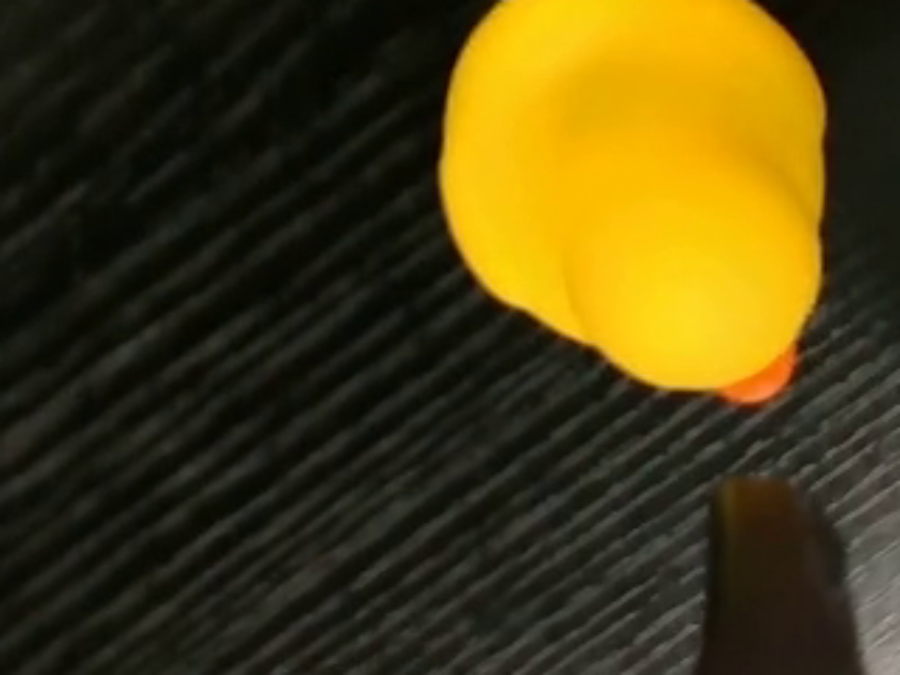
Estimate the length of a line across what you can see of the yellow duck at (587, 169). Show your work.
True size ≈ 4.6 cm
Edges: (439, 163), (822, 181)
Apparent size = √((822 − 439)² + (181 − 163)²) = 383 px
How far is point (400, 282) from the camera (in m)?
0.230
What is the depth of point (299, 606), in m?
0.235
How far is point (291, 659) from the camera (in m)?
0.235
